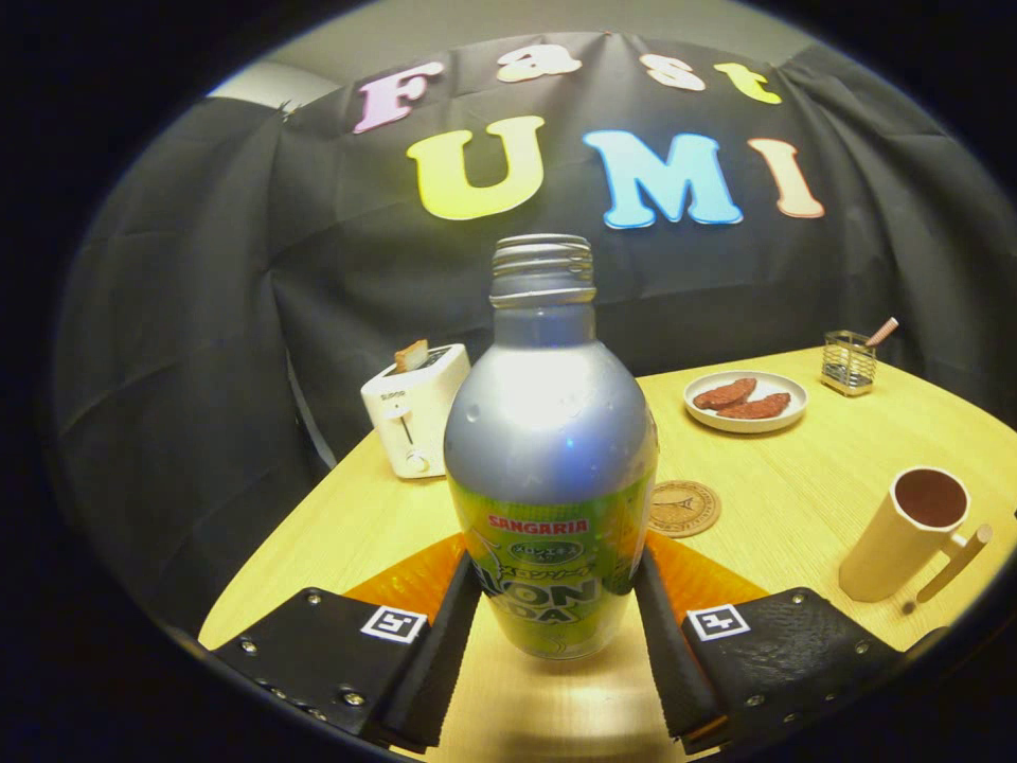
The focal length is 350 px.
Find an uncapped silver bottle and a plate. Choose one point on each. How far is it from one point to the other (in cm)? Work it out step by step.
Uncapped silver bottle: at (550, 445), depth ≈ 7.8 cm
Plate: at (745, 402), depth ≈ 49.4 cm
Offset in the image plane ≈ 29.5 cm
Depth offset = 49.4 - 7.8 = 41.6 cm
Distance = √(offset in the image plane² + depth offset²) = √(29.5² + 41.6²) = 51.0 cm
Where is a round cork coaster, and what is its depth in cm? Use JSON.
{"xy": [684, 509], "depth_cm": 31.6}
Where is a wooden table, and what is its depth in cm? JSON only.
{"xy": [802, 498], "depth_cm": 28.1}
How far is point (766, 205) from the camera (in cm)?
61.6
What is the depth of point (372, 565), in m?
0.285
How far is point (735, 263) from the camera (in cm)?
66.8
